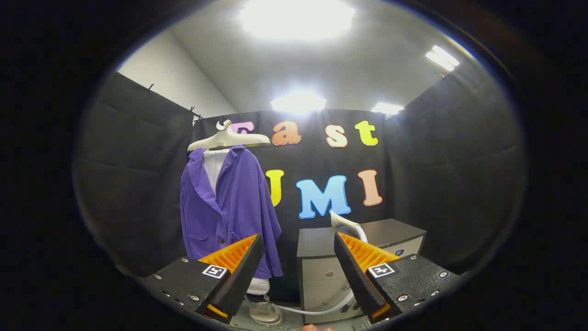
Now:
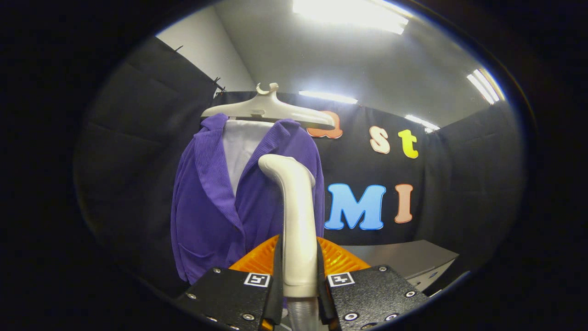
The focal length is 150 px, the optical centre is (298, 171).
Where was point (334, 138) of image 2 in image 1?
[295, 143]
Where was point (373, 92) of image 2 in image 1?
[339, 89]
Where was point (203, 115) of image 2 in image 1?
[188, 149]
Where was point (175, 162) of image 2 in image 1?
[174, 185]
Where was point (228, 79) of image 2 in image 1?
[202, 106]
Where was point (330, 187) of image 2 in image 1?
[298, 184]
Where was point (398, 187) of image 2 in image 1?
[360, 174]
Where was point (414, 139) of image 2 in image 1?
[372, 127]
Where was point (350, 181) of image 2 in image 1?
[313, 176]
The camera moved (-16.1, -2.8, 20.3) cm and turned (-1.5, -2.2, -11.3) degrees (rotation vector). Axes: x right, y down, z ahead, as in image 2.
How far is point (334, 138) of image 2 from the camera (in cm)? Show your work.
In image 1: (295, 143)
Lens distortion: too large to triangulate
Estimated depth ≈ 91.1 cm
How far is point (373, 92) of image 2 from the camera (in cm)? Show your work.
In image 1: (339, 89)
Lens distortion: too large to triangulate
Estimated depth ≈ 230.4 cm
